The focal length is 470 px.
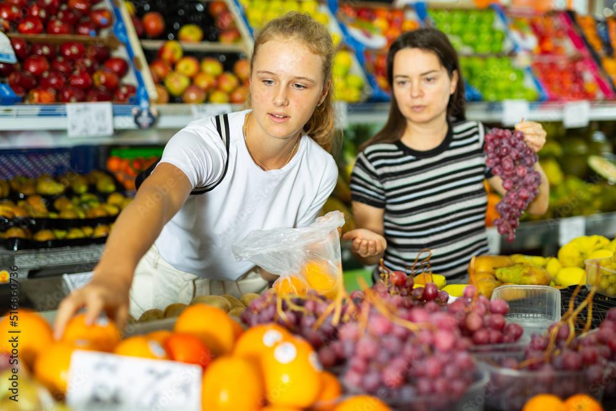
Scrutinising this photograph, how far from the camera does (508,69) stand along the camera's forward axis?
3354 millimetres

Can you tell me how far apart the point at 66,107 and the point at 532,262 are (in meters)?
1.93

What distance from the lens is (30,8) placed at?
225 cm

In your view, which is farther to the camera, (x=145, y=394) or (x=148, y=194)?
(x=148, y=194)

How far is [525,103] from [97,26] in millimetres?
2481

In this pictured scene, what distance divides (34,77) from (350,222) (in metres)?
1.66

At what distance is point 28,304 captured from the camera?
1.86 m

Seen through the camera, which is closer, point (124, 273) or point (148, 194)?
point (124, 273)

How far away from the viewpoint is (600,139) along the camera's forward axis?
12.2ft

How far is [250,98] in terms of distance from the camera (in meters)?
1.70

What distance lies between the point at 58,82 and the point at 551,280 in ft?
7.31

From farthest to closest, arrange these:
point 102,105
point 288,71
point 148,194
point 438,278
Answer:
point 102,105, point 438,278, point 288,71, point 148,194

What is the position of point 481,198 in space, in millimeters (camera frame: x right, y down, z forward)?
(749, -32, 2043)

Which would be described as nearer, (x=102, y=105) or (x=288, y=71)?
(x=288, y=71)

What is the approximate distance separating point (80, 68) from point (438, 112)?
170 centimetres

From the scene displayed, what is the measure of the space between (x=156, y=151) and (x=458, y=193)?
1720 mm

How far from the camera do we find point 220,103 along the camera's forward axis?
257 cm

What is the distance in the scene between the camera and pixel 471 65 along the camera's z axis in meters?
3.29

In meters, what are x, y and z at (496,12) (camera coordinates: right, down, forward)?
(1.42, -1.45, 3.56)

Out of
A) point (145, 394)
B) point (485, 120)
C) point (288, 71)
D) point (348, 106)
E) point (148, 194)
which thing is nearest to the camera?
point (145, 394)

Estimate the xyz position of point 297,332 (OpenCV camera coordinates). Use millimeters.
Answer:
(-18, 217, 808)

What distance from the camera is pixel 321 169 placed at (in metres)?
1.65

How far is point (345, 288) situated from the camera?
2.75 metres
